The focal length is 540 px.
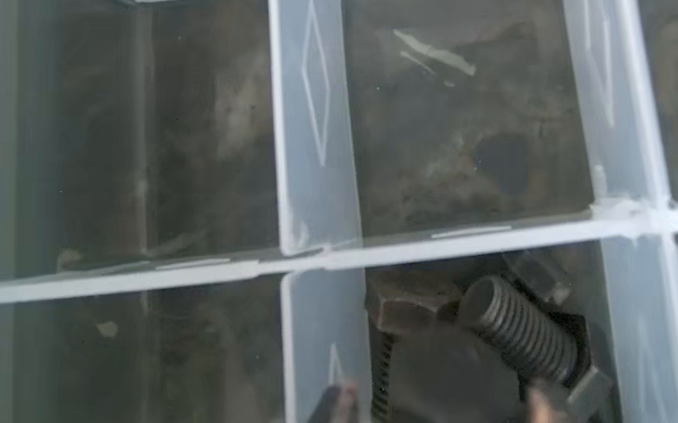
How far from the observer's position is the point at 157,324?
17.0 cm

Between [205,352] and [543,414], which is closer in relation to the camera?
[543,414]

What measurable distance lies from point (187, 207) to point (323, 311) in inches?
2.74

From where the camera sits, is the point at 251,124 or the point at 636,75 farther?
the point at 251,124

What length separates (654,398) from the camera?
9.7 centimetres

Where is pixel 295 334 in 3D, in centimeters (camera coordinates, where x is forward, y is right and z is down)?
(9.9, -0.6, 1.8)

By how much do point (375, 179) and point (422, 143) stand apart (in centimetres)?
1.6

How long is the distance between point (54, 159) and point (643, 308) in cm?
13.4

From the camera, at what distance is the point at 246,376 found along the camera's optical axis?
164mm

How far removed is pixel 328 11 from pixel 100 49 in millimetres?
63

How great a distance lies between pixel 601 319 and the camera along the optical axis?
0.131 metres

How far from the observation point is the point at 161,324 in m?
0.170

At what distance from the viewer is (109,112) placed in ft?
0.523

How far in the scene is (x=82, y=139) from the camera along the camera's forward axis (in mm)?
151

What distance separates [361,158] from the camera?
15.4 centimetres

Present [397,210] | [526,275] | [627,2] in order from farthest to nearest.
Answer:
1. [397,210]
2. [526,275]
3. [627,2]

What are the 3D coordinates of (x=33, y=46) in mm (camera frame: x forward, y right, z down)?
(137, -70, -37)

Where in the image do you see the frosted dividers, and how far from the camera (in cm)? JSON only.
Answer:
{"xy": [312, 96], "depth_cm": 11.7}
